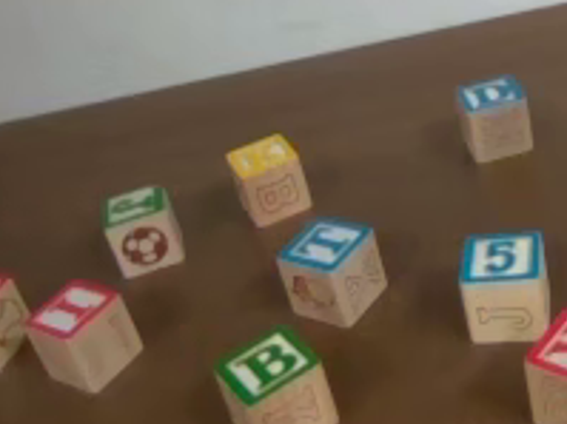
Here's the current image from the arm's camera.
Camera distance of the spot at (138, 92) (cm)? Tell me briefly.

From the lens, the spot at (138, 92) is about 65 centimetres away.

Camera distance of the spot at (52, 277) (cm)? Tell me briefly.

From the lens, the spot at (52, 277) is about 48 centimetres away.

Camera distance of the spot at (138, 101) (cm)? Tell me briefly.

From the lens, the spot at (138, 101) is about 64 centimetres away.

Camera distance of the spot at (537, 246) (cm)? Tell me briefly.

From the lens, the spot at (537, 246) is about 34 centimetres away.

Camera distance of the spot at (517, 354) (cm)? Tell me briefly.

From the lens, the spot at (517, 354) is about 34 centimetres away.

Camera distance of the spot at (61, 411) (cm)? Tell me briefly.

From the lens, the spot at (61, 411) is about 39 centimetres away.

